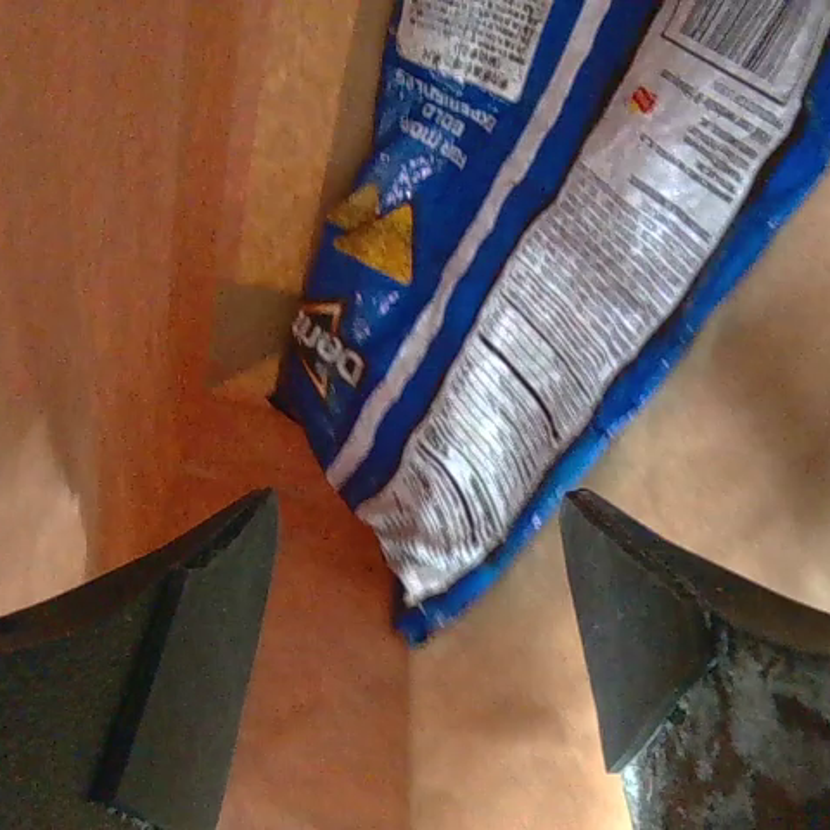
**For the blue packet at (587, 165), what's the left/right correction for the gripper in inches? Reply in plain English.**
2.0 inches to the right to line up with the blue packet at (587, 165).

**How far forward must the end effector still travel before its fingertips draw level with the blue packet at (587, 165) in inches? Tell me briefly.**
Still 4.4 inches.

